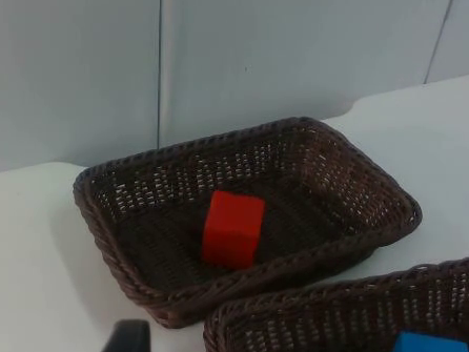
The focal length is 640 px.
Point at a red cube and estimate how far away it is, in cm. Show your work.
Location: (230, 237)
Edge pixels: (225, 266), (239, 196)
Apparent size = √((239 − 225)² + (266 − 196)²) = 71 px
Physical size ≈ 6.6 cm
Depth = focal length × physical size / apparent size = 640 × 6.6 / 71 = 59.5 cm
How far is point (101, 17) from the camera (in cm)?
64.9
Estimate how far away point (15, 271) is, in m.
0.61
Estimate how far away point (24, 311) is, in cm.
57.1
